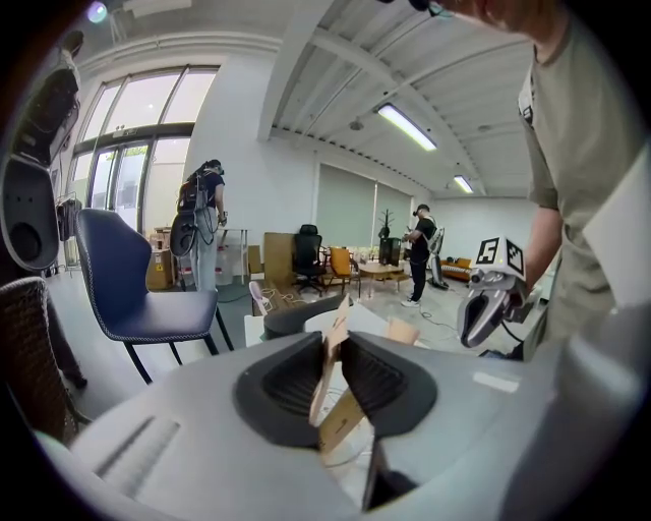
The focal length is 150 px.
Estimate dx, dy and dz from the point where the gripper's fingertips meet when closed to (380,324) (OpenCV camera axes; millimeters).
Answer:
(159, 159, 347)

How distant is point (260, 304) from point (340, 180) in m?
3.385

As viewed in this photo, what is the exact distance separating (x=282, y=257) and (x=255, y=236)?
1.965 ft

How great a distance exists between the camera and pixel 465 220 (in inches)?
149.47

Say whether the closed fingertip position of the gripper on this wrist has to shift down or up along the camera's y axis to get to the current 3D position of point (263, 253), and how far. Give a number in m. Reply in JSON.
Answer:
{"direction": "up", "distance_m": 0.129}

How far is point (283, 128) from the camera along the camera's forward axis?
7.271 feet

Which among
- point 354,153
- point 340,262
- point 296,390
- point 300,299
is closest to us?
point 296,390

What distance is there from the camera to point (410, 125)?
56.44 inches

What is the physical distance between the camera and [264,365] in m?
0.066

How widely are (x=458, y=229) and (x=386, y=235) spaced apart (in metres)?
2.849

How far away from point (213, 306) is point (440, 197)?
6.230 m

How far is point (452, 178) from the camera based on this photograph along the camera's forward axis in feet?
10.387

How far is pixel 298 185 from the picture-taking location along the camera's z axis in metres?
2.682

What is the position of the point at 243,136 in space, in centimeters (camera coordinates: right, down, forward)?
(-145.9, -208.0, 200.7)

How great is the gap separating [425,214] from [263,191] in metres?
2.679

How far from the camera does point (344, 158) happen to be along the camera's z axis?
2.998 meters

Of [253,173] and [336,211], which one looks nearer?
[253,173]

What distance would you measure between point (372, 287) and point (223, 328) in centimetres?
275.6

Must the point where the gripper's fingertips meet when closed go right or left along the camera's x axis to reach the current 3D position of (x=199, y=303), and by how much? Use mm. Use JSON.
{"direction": "left", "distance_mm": 541}

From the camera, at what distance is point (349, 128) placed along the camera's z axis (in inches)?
84.49

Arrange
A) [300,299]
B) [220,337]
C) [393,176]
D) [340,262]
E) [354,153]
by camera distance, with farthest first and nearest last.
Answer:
[393,176], [354,153], [340,262], [300,299], [220,337]

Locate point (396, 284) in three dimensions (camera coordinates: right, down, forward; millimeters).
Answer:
(1522, 595, 3279)

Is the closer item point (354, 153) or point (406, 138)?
point (406, 138)

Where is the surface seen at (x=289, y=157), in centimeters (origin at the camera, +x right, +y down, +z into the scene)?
(-72.9, -186.5, 247.8)

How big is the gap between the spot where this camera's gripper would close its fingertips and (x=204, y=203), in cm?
174.8

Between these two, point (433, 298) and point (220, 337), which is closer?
point (220, 337)

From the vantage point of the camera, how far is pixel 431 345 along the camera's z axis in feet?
4.412
